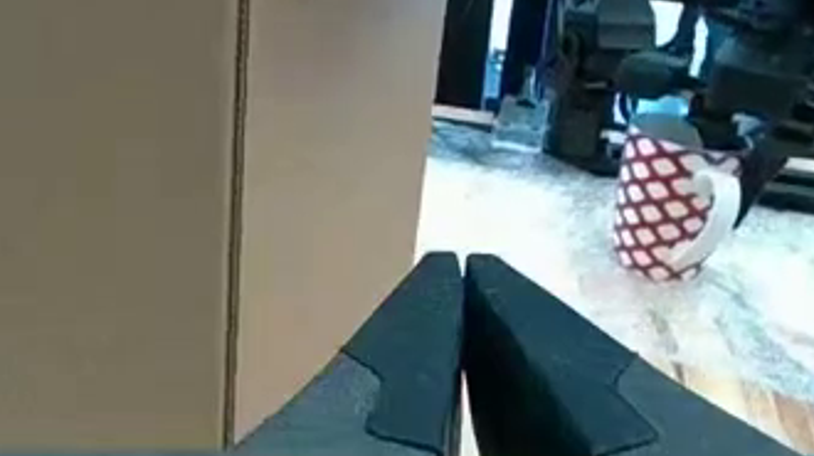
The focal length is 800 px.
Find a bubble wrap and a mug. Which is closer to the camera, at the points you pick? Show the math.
Bubble wrap: at (812, 274), depth: about 60.7 cm
Mug: at (679, 195), depth: about 54.7 cm
Comparison: 54.7 < 60.7
Answer: mug
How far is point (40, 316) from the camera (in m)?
0.180
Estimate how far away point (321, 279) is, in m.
0.234
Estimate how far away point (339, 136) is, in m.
0.228
